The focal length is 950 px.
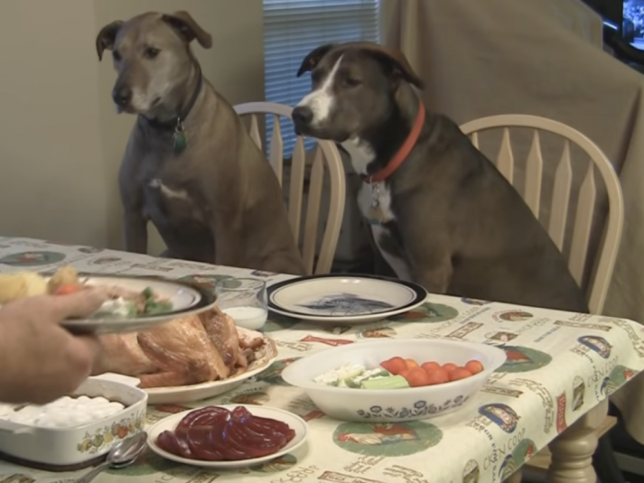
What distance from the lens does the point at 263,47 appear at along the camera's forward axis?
3568 millimetres

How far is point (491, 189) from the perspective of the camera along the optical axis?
2373 millimetres

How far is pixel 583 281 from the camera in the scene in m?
2.61

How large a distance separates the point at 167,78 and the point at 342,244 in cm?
109

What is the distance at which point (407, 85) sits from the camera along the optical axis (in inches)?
94.8

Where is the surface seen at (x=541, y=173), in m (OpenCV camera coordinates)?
(0.59, -0.18, 2.59)

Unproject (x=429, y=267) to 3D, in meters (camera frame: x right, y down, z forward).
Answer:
(0.26, 0.06, 2.32)

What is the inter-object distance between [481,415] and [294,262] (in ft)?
5.08

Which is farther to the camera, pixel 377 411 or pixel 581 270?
pixel 581 270

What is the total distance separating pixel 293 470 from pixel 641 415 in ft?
6.02

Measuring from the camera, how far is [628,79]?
108 inches

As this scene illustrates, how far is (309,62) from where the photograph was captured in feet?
8.16

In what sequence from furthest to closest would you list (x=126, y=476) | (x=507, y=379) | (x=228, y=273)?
(x=228, y=273), (x=507, y=379), (x=126, y=476)

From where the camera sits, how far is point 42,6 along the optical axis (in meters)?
2.84

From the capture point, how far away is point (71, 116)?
9.66 feet

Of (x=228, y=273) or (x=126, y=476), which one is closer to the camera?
(x=126, y=476)

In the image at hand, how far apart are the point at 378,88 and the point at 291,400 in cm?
125

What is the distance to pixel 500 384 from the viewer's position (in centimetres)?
128

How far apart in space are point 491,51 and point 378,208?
0.86m

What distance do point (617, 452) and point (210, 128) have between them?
5.36 feet

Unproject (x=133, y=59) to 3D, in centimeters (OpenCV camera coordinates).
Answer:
(-49, -48, 248)

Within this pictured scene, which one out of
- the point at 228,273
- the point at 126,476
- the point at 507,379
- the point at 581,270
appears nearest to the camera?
the point at 126,476

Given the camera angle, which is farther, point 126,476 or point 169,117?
point 169,117
